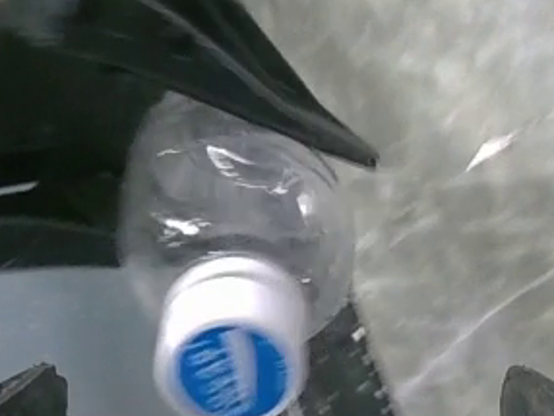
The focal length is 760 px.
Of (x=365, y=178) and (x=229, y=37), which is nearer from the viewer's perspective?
(x=229, y=37)

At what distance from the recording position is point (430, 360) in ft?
1.395

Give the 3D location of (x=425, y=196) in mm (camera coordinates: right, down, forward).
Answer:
(88, -6, 451)

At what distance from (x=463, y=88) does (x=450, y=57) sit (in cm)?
2.3

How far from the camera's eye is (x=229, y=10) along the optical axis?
0.863 feet

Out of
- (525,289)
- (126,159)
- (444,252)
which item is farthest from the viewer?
(444,252)

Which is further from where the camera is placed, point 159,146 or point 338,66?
point 338,66

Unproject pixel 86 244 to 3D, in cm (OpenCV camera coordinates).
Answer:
(-5.8, 1.2, 23.3)

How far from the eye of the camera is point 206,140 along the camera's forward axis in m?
0.214

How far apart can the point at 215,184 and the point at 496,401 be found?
261 mm

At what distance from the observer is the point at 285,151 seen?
0.217m

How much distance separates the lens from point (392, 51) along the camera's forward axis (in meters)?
0.487

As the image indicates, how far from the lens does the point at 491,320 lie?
16.07 inches

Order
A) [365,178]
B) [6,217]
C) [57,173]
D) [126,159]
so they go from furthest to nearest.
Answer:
[365,178], [126,159], [57,173], [6,217]

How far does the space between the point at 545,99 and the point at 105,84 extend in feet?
0.880

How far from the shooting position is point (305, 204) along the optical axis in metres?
0.198

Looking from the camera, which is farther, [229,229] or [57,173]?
[57,173]

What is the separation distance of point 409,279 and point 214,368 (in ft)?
1.015

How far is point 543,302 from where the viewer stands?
0.392 metres

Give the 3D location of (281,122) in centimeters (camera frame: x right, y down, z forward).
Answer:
(0.2, -2.5, 23.3)

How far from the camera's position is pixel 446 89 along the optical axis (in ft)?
1.498

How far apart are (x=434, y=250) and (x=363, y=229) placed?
5.3 cm

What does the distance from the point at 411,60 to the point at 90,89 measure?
287mm
